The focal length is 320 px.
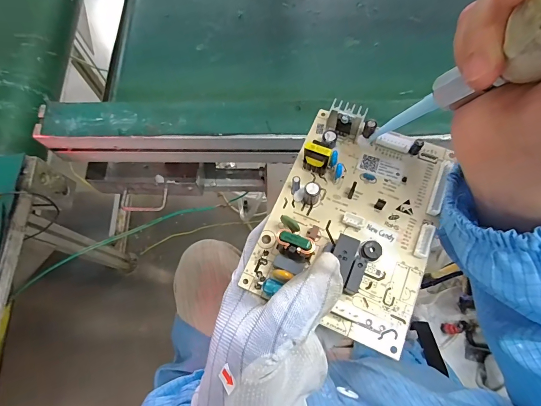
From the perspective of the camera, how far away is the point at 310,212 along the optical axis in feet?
0.702

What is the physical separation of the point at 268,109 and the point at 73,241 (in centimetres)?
59.3

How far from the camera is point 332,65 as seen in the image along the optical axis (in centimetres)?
38.6

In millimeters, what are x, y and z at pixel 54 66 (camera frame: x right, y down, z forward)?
(-303, -191, 456)

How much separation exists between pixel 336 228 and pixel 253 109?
0.200m

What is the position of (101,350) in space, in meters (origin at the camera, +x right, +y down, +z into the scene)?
(-0.677, 0.592, 1.304)

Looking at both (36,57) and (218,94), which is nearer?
(218,94)

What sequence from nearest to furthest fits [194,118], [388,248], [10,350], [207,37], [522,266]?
[522,266] → [388,248] → [194,118] → [207,37] → [10,350]

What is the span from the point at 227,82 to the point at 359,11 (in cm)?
20.2

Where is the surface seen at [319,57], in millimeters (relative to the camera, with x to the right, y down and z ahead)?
(59, -175, 390)

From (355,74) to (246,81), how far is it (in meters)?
0.128

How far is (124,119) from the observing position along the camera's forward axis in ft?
1.156

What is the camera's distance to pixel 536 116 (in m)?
0.122

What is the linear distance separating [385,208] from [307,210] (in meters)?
0.050

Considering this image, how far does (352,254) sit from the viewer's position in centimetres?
18.6

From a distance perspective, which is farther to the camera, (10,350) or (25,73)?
(10,350)

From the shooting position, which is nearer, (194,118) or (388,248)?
(388,248)

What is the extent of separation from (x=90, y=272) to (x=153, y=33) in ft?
3.840

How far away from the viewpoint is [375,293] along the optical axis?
193mm

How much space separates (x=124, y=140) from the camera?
0.356 m

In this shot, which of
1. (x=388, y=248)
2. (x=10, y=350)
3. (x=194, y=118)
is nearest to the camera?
(x=388, y=248)

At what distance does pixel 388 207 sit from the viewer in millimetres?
211

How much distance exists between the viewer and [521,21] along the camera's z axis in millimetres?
114
